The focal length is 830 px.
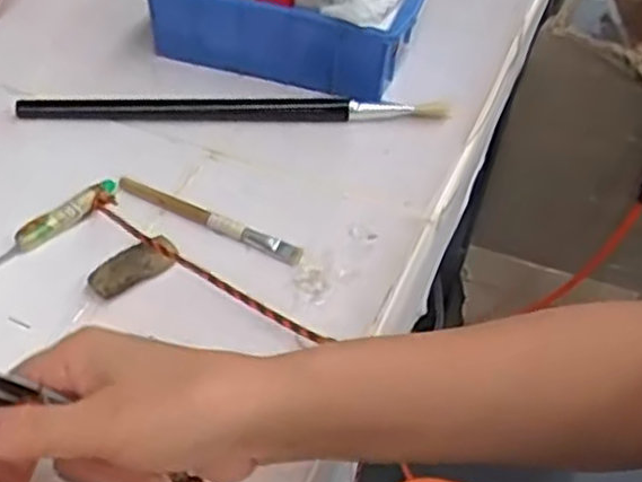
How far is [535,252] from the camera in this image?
107.3 centimetres

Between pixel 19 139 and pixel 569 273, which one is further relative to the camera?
pixel 569 273

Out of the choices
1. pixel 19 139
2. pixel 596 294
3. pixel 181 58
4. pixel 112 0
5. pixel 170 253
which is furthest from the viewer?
pixel 596 294

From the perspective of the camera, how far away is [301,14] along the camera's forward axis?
1.923 feet

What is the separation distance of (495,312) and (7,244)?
0.768 m

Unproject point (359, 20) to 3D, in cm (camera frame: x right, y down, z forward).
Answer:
(2.7, -15.4, 58.5)

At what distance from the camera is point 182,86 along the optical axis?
656 millimetres

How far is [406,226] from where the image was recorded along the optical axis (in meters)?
0.521

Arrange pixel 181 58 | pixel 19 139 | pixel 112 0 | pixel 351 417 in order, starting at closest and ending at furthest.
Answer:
pixel 351 417 → pixel 19 139 → pixel 181 58 → pixel 112 0

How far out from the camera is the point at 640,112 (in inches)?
34.08

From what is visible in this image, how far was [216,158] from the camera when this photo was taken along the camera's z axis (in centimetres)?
57.3

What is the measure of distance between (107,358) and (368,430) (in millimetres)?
111

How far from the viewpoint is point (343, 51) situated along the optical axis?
60.5 cm

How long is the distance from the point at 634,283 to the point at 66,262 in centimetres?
78.1

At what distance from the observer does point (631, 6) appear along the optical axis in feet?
4.019

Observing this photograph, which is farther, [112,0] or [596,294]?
[596,294]

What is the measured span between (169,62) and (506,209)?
502 millimetres

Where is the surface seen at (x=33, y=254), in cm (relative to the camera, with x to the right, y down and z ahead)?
(-16.8, 0.8, 48.6)

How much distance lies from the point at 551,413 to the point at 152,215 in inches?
10.90

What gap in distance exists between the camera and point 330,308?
472 mm

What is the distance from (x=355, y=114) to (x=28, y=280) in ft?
0.841

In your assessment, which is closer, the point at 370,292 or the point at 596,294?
the point at 370,292

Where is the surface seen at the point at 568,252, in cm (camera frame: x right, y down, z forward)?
(31.9, 1.5, 106.4)
